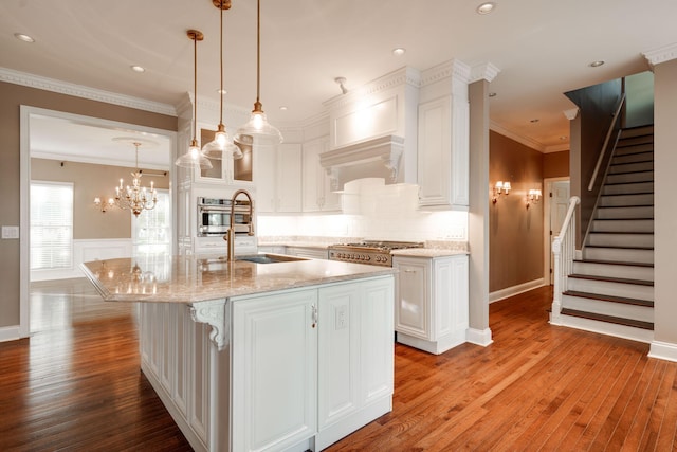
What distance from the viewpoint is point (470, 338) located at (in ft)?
11.9

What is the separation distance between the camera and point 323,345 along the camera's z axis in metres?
1.87

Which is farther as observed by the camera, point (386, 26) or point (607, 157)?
point (607, 157)

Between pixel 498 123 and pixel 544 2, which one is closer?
pixel 544 2

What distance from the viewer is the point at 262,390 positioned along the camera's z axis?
1.63 m

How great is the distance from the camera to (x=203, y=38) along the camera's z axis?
296 centimetres

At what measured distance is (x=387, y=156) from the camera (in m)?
3.63

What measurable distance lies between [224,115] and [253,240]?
176 cm

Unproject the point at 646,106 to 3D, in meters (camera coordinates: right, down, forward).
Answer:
(5.83, -2.26, 6.46)

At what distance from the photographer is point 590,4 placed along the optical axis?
2510 mm

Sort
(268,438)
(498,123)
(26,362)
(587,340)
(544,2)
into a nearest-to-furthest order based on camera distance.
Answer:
(268,438), (544,2), (26,362), (587,340), (498,123)

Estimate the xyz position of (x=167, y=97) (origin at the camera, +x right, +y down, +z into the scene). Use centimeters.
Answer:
(-216, -162, 432)

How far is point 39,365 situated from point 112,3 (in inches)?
119

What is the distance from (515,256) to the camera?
585cm

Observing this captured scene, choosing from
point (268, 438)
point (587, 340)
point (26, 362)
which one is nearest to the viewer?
point (268, 438)

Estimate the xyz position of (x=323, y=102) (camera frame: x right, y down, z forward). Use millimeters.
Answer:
(-204, -1643, 4535)

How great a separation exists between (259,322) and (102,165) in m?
8.40

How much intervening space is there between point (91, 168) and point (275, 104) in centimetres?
583

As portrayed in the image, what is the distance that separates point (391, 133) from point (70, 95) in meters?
3.77

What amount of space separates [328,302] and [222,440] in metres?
0.82

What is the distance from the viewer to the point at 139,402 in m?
2.37

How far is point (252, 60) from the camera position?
11.1 feet
